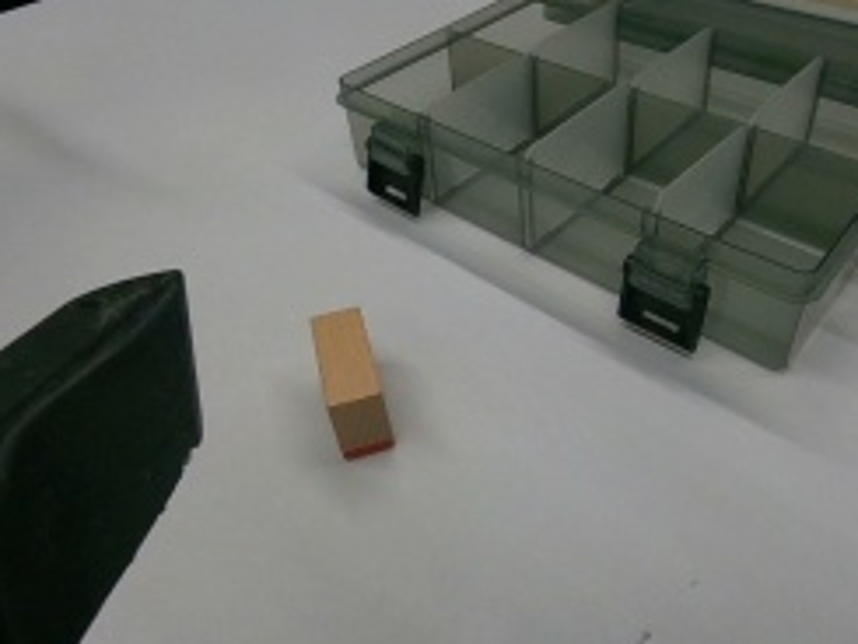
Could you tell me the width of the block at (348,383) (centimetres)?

roughly 1.5 centimetres

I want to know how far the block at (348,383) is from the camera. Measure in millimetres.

roughly 202 millimetres

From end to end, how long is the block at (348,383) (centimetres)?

roughly 4.1 centimetres

